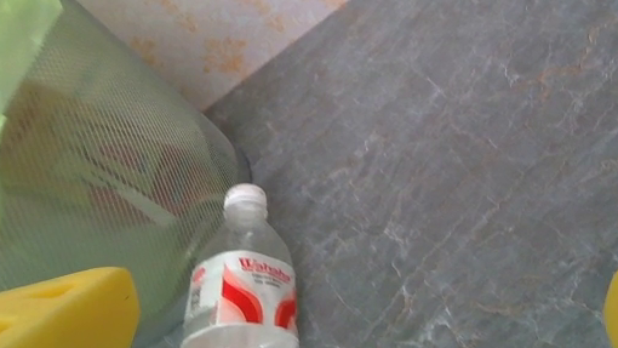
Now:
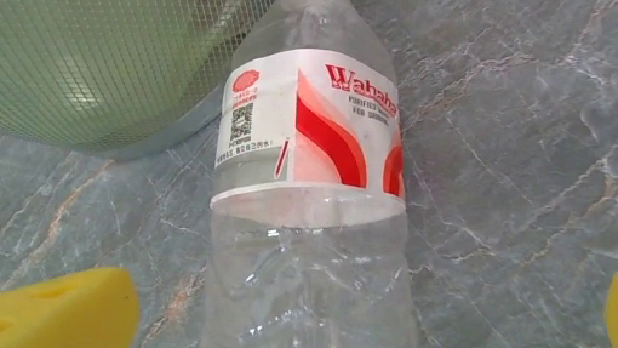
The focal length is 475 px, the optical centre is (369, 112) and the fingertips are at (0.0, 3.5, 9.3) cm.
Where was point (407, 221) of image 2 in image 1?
[299, 347]
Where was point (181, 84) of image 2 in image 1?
[170, 287]
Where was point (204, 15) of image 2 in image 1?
[182, 241]
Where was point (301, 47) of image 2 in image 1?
[227, 250]
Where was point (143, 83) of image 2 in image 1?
[146, 289]
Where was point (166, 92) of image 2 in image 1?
[161, 294]
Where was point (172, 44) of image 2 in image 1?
[163, 262]
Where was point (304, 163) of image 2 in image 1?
[225, 312]
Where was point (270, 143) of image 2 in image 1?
[209, 306]
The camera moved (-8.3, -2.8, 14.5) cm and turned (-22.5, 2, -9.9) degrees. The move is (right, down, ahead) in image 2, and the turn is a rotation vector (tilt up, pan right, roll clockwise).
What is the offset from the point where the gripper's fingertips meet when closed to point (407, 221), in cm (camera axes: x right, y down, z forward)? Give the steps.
Same point in image 1: (299, 347)
Lens distortion: small
With the camera's turn undone = (299, 347) rotated by (22.5, -2, 9.9) degrees = (269, 130)
Parallax in x = 269 - 407 = -138 px
Pixels from centre = 269 - 369 = -100 px
Depth = (focal length × move right - pixels from centre × move ahead) / parallax = (475 × (-8.3) - (-100) × 14.5) / (-138) = (-3942.5 - (-1450)) / (-138) = -2492.5 / (-138) = 18.1 cm
Right of the camera = (x - centre x) × depth / focal length = (407 - 369) × 18.1 / 475 = 1.4 cm
Down from the camera = (y - centre y) × depth / focal length = (221 - 112) × 18.1 / 475 = 4.2 cm
From the fingertips = (right, down, depth) - fingertips = (1.4, 4.2, 18.1) - (0.0, 3.5, 9.3) = (1.4, 0.7, 8.8) cm
If I closed now, would that point be between the fingertips? no
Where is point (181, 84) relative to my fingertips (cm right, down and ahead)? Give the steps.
Same point in image 1: (170, 287)
Lens distortion: small, but the point shifts too little to triangulate reliably
Estimated depth ≈ 21.3 cm
Right of the camera = (x - centre x) × depth / focal length = (181 - 369) × 21.3 / 475 = -8.4 cm
Down from the camera = (y - centre y) × depth / focal length = (84 - 112) × 21.3 / 475 = -1.3 cm
From the fingertips = (right, down, depth) - fingertips = (-8.4, -1.3, 21.3) - (0.0, 3.5, 9.3) = (-8.4, -4.8, 12.0) cm
If I closed now, would that point be between the fingertips? no
